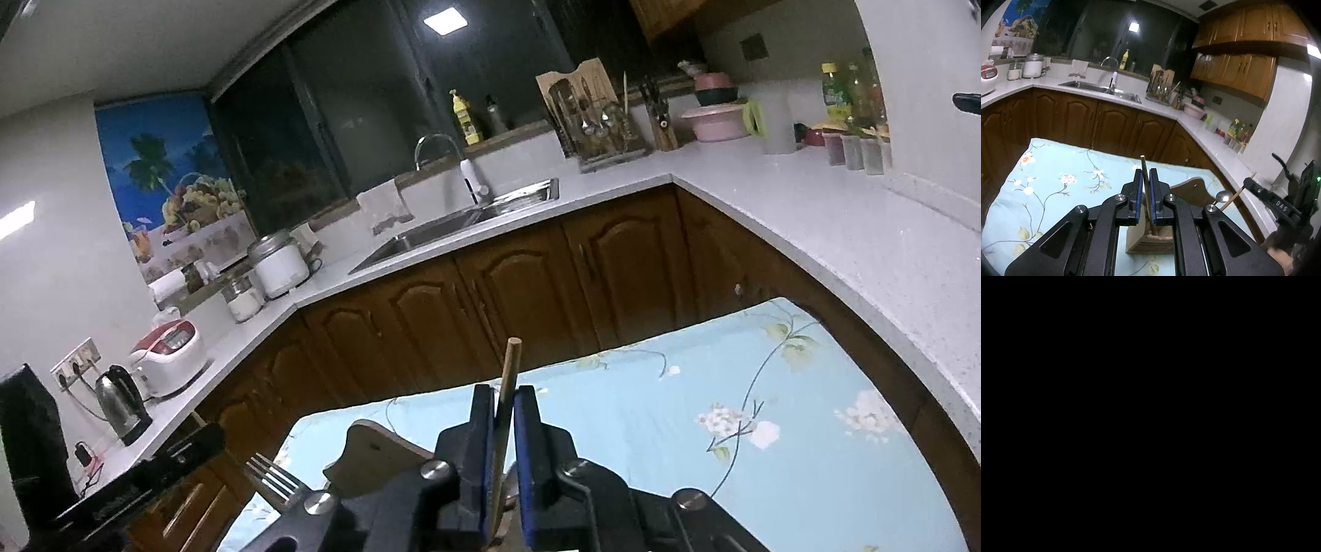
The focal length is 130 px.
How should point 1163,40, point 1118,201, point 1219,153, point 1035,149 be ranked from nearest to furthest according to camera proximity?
point 1118,201
point 1035,149
point 1219,153
point 1163,40

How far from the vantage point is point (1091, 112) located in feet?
3.447

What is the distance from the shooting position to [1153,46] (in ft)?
4.686

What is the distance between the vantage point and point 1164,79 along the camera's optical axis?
1342mm

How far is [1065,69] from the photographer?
125.7 cm

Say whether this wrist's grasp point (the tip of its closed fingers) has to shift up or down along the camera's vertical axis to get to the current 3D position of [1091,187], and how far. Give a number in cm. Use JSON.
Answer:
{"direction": "down", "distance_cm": 9.2}

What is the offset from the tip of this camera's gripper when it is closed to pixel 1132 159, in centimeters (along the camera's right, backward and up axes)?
(-4.5, -35.0, -4.0)

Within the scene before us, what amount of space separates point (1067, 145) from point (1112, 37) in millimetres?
1631

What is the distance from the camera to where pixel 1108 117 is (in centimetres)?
109.1

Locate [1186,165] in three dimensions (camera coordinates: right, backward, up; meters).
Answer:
(0.298, -0.894, -0.187)

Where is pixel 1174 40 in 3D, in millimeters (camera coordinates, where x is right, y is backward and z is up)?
(411, -1406, 1381)

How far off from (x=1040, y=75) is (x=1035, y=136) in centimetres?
77.9

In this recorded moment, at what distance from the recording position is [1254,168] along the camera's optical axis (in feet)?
2.035

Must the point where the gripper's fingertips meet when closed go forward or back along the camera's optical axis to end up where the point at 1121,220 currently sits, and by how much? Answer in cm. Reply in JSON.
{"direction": "back", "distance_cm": 6.6}

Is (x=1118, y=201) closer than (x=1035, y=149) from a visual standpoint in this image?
Yes

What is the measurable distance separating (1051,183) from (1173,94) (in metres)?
1.570

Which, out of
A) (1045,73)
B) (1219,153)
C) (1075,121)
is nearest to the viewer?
(1219,153)

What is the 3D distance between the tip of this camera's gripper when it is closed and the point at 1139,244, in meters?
0.129

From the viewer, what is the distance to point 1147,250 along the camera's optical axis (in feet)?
0.579

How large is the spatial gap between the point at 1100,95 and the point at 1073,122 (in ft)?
1.190

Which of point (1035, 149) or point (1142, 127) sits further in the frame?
point (1142, 127)

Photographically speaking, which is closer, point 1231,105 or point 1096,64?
point 1231,105

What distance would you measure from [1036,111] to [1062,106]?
31.8cm

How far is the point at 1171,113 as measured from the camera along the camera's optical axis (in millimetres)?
1242

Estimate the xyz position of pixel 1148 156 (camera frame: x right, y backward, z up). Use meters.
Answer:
(0.037, -1.359, -0.173)

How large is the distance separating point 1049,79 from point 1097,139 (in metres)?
0.949

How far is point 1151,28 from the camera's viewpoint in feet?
4.263
